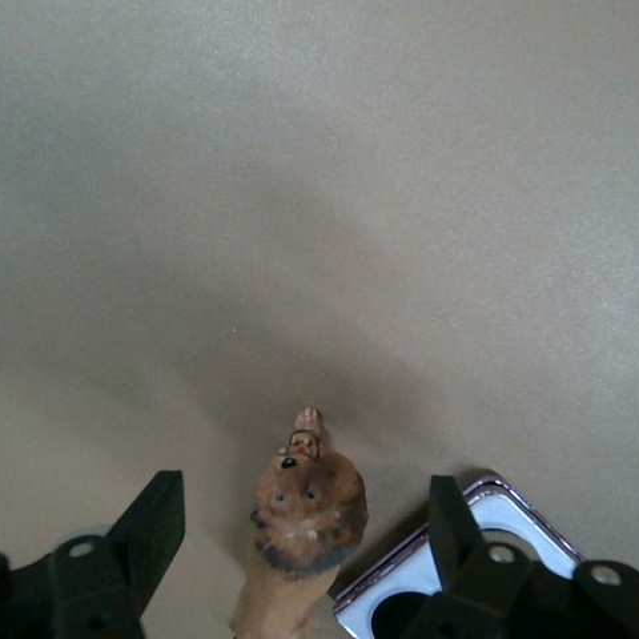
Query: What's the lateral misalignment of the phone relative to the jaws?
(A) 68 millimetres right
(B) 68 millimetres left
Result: A
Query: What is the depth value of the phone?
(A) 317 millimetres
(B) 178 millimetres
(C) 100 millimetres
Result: B
